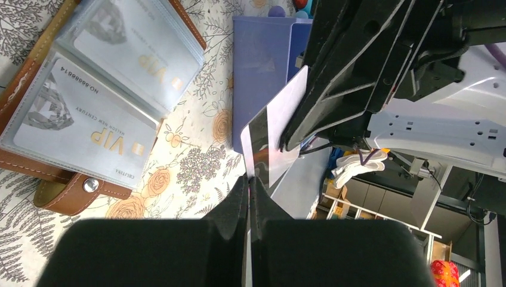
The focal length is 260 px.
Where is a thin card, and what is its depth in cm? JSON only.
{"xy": [83, 130], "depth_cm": 15.9}
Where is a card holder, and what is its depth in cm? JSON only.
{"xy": [65, 195], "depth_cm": 15.5}
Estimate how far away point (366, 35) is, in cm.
13.7
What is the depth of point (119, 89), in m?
0.178
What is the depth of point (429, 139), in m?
0.403
